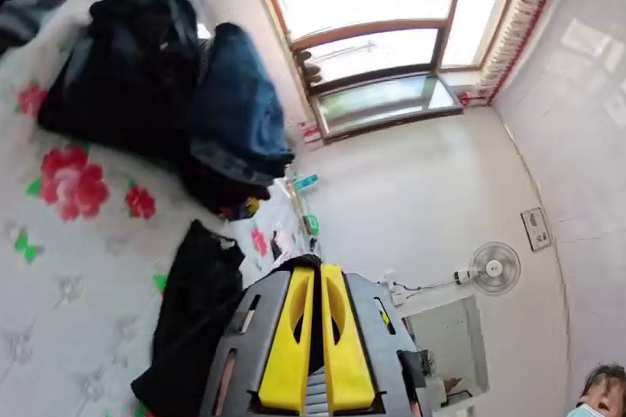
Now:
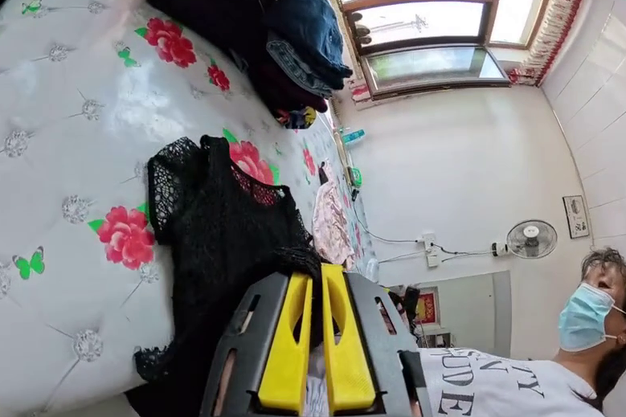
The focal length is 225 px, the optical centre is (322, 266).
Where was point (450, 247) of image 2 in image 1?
[412, 284]
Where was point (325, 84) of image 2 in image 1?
[265, 174]
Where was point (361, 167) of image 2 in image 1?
[317, 213]
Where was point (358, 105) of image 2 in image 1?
[310, 146]
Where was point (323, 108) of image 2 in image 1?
[266, 196]
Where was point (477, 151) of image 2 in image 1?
[432, 183]
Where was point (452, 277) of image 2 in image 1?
[417, 311]
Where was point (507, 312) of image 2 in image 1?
[478, 335]
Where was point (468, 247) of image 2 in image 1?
[430, 280]
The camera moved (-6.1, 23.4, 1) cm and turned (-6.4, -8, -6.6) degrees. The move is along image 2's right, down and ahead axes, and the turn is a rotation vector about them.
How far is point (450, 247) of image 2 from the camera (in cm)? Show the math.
Same point in image 1: (412, 284)
Lens distortion: too large to triangulate
Depth by eye ≈ 192.8 cm
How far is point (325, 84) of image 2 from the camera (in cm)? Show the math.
Same point in image 1: (265, 174)
Lens distortion: too large to triangulate
Depth by eye ≈ 59.1 cm
